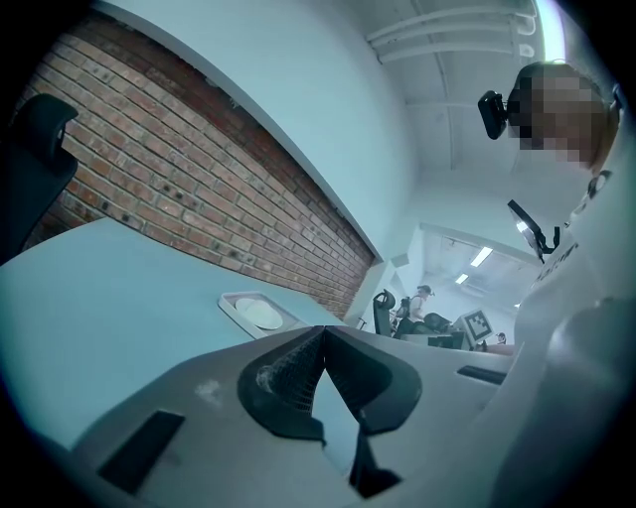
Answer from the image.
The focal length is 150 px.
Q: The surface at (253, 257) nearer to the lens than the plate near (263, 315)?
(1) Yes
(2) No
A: (2)
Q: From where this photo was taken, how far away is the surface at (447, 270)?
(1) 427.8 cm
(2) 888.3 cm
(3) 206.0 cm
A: (1)
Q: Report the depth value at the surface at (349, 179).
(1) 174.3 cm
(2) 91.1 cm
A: (2)
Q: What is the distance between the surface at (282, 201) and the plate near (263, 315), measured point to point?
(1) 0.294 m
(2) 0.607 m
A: (2)
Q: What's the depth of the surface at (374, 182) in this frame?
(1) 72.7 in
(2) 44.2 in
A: (2)
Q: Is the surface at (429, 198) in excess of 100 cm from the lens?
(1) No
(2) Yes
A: (2)
